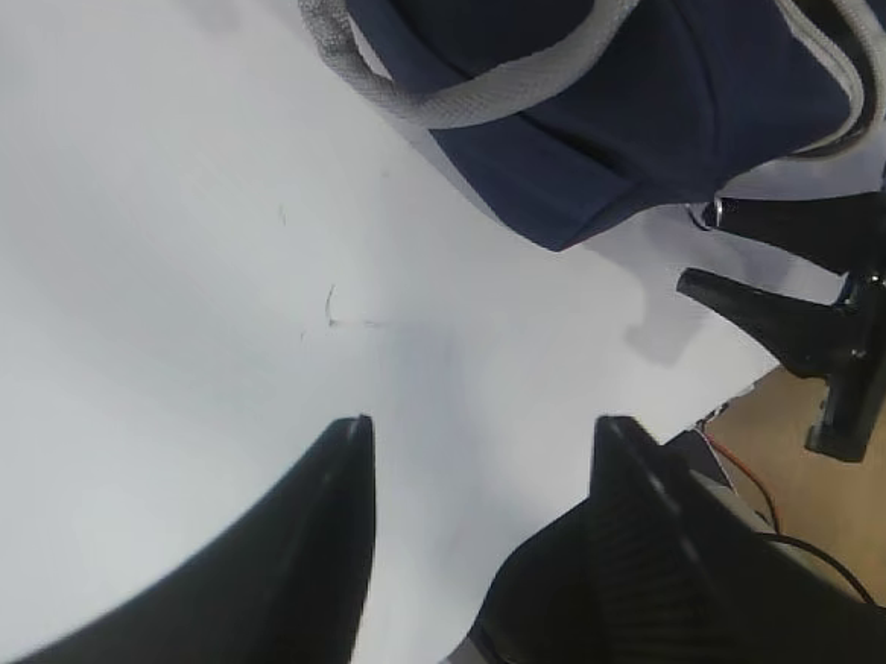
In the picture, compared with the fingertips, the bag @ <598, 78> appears higher.
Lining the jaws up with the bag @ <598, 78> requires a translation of 3 cm right and 5 cm up.
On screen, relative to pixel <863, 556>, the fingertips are higher.
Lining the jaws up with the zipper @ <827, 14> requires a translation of 9 cm right and 7 cm up.
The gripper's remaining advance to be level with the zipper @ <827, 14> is 11 cm.
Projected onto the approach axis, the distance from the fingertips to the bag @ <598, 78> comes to 12 cm.
